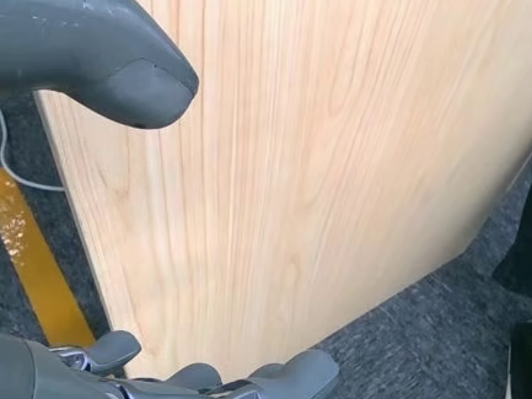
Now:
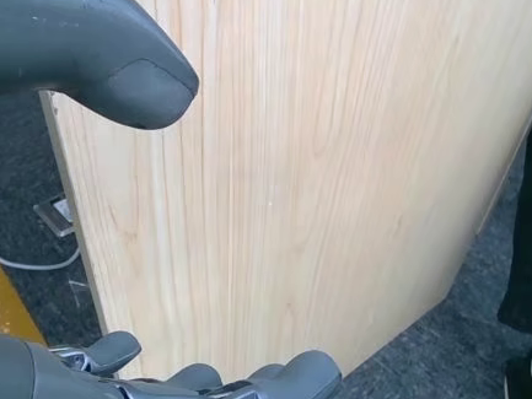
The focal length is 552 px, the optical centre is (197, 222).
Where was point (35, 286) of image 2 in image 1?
[49, 207]
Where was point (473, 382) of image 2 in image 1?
[478, 340]
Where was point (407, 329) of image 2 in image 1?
[418, 281]
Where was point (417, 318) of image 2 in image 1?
[430, 271]
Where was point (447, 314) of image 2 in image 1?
[463, 269]
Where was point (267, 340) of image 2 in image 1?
[268, 290]
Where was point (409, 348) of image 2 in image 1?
[418, 300]
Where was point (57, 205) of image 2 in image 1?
hidden
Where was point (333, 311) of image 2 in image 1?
[340, 264]
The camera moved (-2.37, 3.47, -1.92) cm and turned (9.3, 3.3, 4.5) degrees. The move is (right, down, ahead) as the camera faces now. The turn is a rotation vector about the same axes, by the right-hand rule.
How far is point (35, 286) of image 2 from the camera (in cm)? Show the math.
In image 1: (49, 207)
Lens distortion: small
Corrected for the turn = (49, 207) rotated by (-9.3, -3.3, -4.5) degrees = (15, 311)
Disparity in y = 311 - 286 = 25 px
Pixels from centre = 311 - 222 = 89 px
Depth = (focal length * move down - pixels from centre * move ahead) / disparity = (552 * 3.47 - 89 * (-1.92)) / 25 = (1915.44 - (-170.88)) / 25 = 2086.32 / 25 = 83.5 cm
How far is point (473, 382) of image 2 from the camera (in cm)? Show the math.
In image 1: (478, 340)
Lens distortion: small
Corrected for the turn = (478, 340) rotated by (-9.3, -3.3, -4.5) degrees = (463, 411)
Disparity in y = 411 - 382 = 29 px
Pixels from centre = 411 - 222 = 189 px
Depth = (focal length * move down - pixels from centre * move ahead) / disparity = (552 * 3.47 - 189 * (-1.92)) / 29 = (1915.44 - (-362.88)) / 29 = 2278.32 / 29 = 78.6 cm
